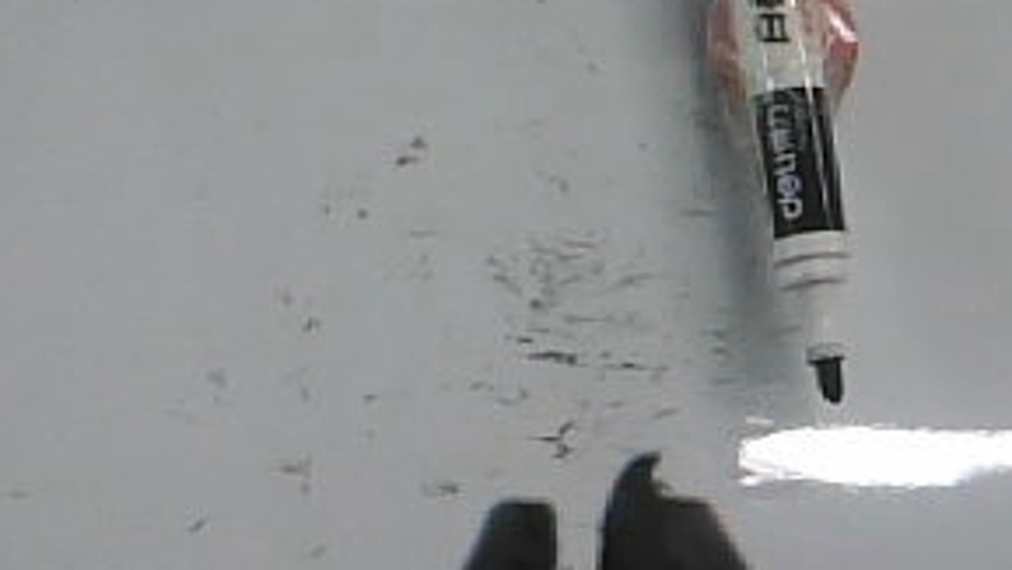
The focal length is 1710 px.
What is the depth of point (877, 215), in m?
0.342
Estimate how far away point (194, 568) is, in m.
0.330
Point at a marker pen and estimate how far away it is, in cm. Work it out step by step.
Pixel: (782, 22)
Opposite edges: (713, 66), (853, 33)
Apparent size = sqrt((853 - 713)^2 + (66 - 33)^2) = 144 px
Real size: about 2.9 cm
Distance = focal length * real size / apparent size = 1710 * 2.9 / 144 = 34.4 cm
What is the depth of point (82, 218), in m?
0.343
